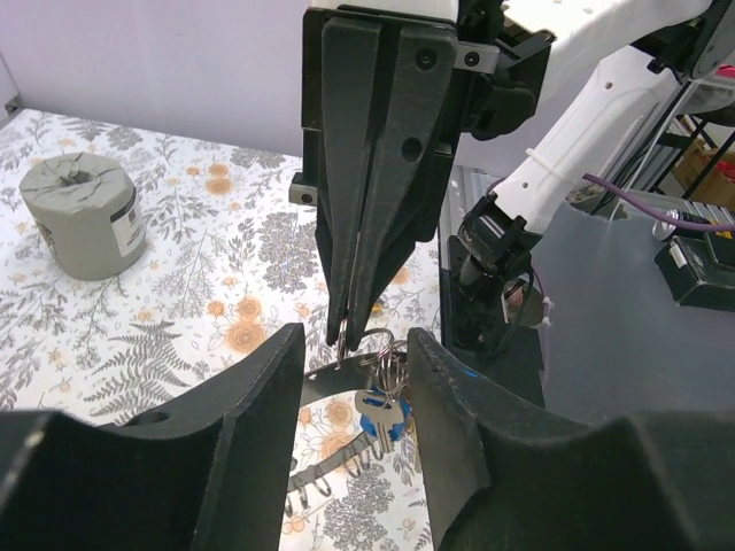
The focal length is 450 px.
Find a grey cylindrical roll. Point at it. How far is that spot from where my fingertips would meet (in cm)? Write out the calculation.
Where the fingertips would meet: at (354, 334), depth ≈ 14.9 cm
Grey cylindrical roll: at (80, 195), depth ≈ 48.1 cm
Ahead = object depth - fingertip depth = 48.1 - 14.9 = 33.2 cm
Right of the fingertips ≈ -29.8 cm
Down from the fingertips ≈ -10.9 cm
Distance = sqrt(ahead^2 + right^2 + down^2) = sqrt(33.2^2 + (-29.8)^2 + (-10.9)^2) = 45.9 cm
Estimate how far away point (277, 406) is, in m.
0.10
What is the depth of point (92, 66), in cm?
72.4
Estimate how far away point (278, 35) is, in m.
0.67
